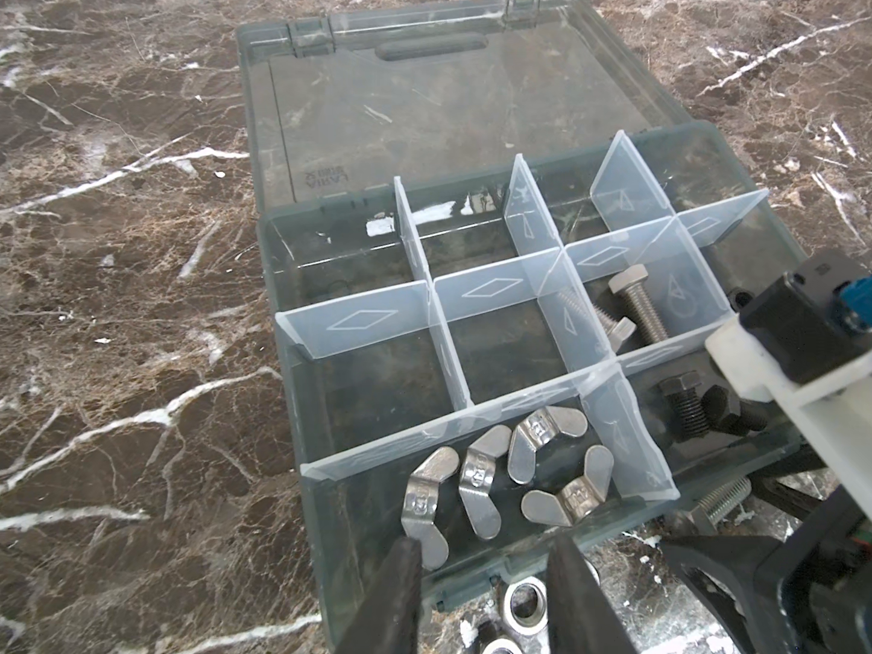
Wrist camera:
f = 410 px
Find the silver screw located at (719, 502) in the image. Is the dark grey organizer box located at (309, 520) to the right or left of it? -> left
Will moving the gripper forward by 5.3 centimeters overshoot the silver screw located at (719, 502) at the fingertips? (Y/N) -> N
